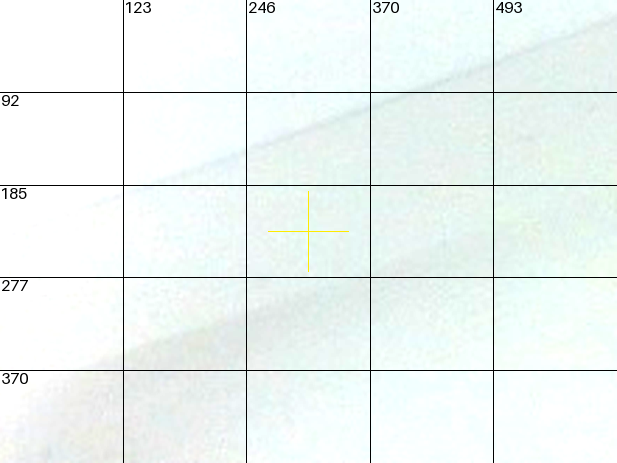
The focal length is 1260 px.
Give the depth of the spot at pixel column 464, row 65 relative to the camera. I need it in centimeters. 63.1
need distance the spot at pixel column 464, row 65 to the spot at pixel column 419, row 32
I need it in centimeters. 2.9
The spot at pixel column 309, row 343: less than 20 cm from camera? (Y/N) N
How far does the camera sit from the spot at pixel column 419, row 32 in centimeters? 62.3
